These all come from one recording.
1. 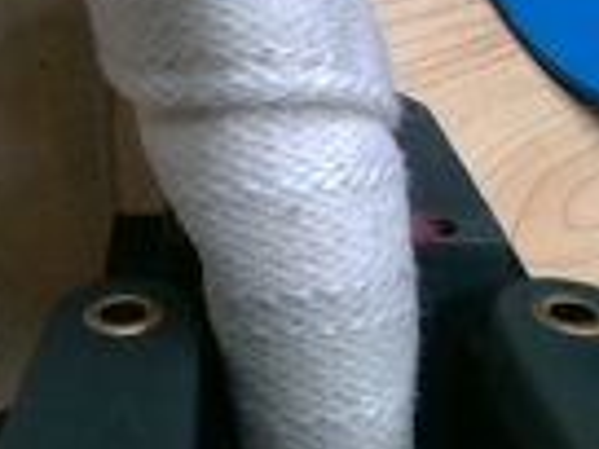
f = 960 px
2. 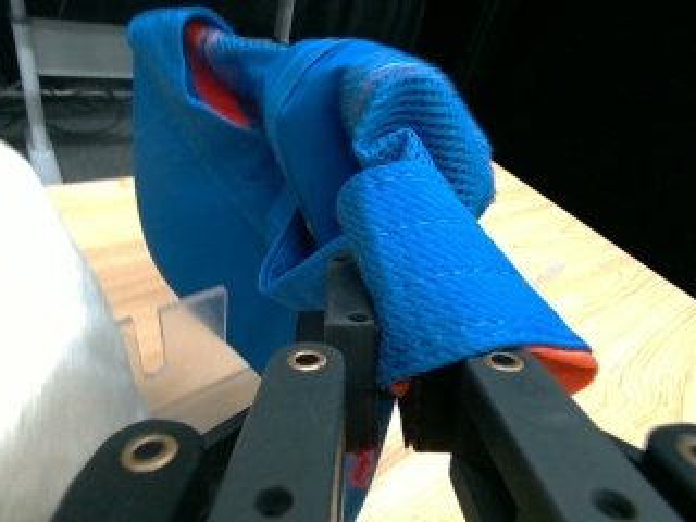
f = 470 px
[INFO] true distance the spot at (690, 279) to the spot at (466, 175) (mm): 886
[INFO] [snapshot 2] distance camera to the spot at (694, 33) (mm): 802
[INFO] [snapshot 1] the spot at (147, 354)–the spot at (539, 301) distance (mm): 31
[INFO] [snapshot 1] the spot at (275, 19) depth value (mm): 71
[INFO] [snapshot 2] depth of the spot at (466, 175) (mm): 113
